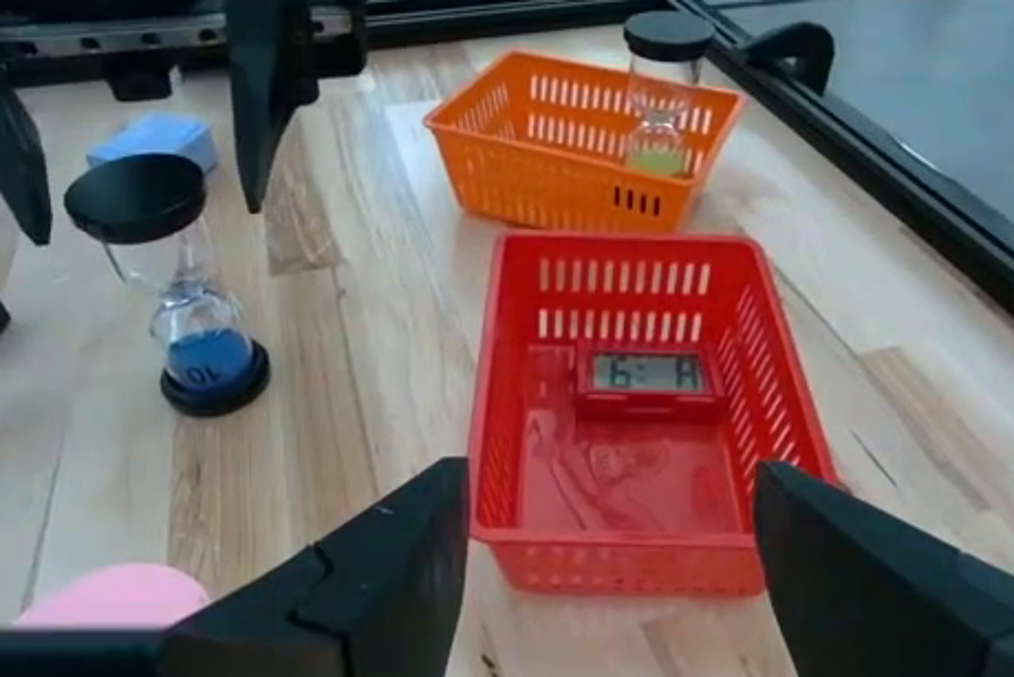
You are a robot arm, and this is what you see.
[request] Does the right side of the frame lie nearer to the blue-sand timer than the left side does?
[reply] no
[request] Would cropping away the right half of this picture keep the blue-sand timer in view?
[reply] yes
